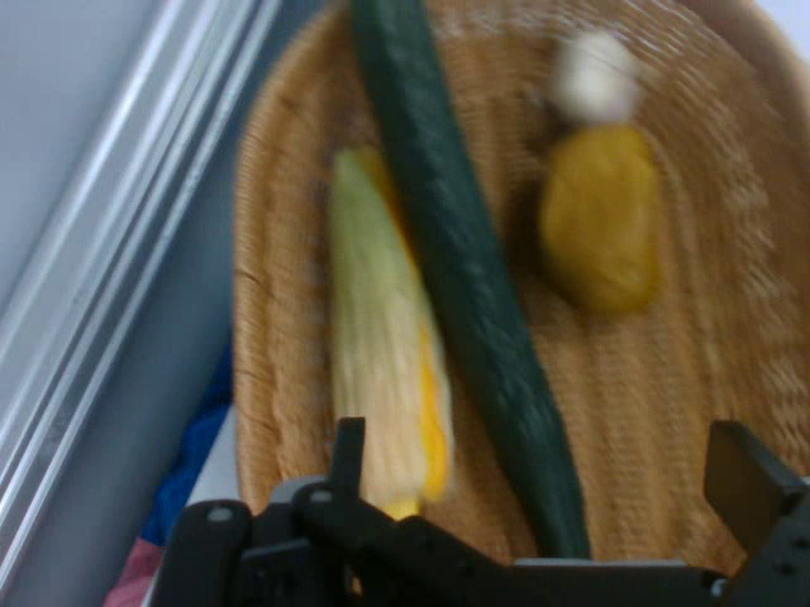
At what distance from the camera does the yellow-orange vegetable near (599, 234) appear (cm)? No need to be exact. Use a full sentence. From the lens, the yellow-orange vegetable near (599, 234) is about 35 cm away.
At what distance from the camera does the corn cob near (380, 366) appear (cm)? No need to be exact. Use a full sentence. From the lens, the corn cob near (380, 366) is about 35 cm away.
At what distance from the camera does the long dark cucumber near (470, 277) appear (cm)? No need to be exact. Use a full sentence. From the lens, the long dark cucumber near (470, 277) is about 34 cm away.
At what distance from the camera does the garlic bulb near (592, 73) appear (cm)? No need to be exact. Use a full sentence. From the lens, the garlic bulb near (592, 73) is about 38 cm away.
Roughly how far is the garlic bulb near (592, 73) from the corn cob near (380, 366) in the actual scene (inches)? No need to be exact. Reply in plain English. Straight-line distance, the garlic bulb near (592, 73) to the corn cob near (380, 366): 7 in.
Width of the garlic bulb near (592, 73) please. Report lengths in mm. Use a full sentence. For the garlic bulb near (592, 73), the width is 42 mm.
